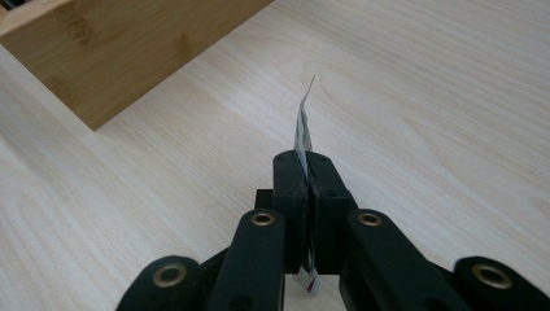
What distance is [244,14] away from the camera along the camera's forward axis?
0.232m

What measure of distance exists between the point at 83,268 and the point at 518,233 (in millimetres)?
234

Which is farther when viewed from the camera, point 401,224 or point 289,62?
point 289,62

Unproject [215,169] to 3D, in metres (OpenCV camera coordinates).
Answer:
(-0.036, 0.008, 0.172)

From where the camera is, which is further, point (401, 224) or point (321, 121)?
point (321, 121)

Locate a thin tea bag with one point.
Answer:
(301, 130)

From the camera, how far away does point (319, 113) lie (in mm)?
192

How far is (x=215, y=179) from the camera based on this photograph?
16.9 cm

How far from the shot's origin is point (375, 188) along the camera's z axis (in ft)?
0.547

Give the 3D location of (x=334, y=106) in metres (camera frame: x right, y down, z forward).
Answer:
(0.041, -0.033, 0.195)

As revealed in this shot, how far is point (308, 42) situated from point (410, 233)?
0.523 feet

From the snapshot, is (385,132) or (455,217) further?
(385,132)

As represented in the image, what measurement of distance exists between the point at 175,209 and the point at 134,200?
2.6 centimetres

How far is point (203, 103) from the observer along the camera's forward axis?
19.6cm

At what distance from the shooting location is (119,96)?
18.4 centimetres

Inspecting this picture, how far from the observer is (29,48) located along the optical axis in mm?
131

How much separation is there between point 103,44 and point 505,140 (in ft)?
0.830

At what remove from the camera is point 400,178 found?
17.0cm
